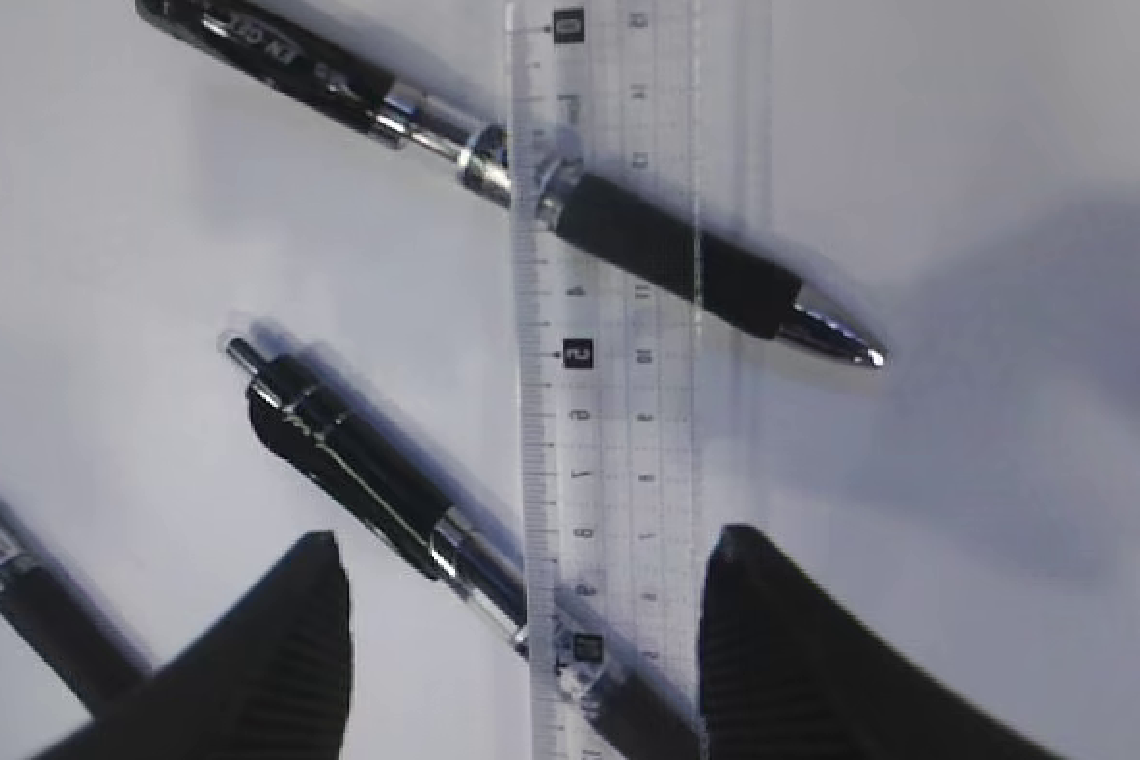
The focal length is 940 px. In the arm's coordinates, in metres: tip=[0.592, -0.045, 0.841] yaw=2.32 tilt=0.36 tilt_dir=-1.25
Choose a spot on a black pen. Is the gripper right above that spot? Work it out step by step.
Black pen: pixel (305, 423)
Going straight down, the gripper lands at: (591, 444)
Error right in the picture: about -0.052 m
Error up in the picture: about -0.001 m
Picture right, in the arm's axes = (cos(yaw), sin(yaw)) = (cos(2.32), sin(2.32)) = (-0.681, 0.732)
Picture up, in the arm's axes = (-sin(yaw), cos(yaw)) = (-0.732, -0.681)
Move = error right * picture right + error up * picture up = -0.052 * (-0.681, 0.732) + (-0.001) * (-0.732, -0.681) = (0.036, -0.037) m
New position = tip + move = (0.592, -0.045) + (0.036, -0.037) = (0.628, -0.082) m
Length of the move = sqrt(0.036^2 + (-0.037)^2) = 0.052 m
Lined up (within 0.02 m)? 0.052 >= 0.02, so no
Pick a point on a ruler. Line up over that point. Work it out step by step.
Ruler: pixel (610, 60)
Going straight down, the gripper lands at: (591, 444)
Error right in the picture: about -0.001 m
Error up in the picture: about 0.062 m
Picture right, in the arm's axes = (cos(yaw), sin(yaw)) = (cos(2.32), sin(2.32)) = (-0.681, 0.732)
Picture up, in the arm's axes = (-sin(yaw), cos(yaw)) = (-0.732, -0.681)
Move = error right * picture right + error up * picture up = -0.001 * (-0.681, 0.732) + 0.062 * (-0.732, -0.681) = (-0.045, -0.043) m
New position = tip + move = (0.592, -0.045) + (-0.045, -0.043) = (0.547, -0.088) m
Length of the move = sqrt((-0.045)^2 + (-0.043)^2) = 0.062 m
Already lined up (within 0.02 m)? 0.062 >= 0.02, so no
